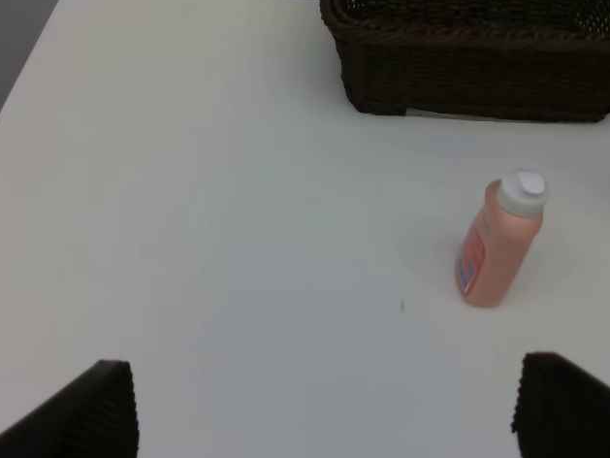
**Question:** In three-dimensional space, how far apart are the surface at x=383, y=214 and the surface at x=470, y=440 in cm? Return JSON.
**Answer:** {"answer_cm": 18}

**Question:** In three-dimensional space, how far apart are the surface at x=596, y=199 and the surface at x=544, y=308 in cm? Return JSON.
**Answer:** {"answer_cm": 12}

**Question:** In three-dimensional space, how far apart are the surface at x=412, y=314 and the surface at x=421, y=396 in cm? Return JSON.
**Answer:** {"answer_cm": 6}

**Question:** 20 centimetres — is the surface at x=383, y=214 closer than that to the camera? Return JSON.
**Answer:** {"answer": false}

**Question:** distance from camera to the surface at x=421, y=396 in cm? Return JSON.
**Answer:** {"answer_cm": 37}

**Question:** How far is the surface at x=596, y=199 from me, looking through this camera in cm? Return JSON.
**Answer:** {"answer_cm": 47}

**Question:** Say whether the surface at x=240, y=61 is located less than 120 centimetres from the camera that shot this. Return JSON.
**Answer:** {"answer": true}

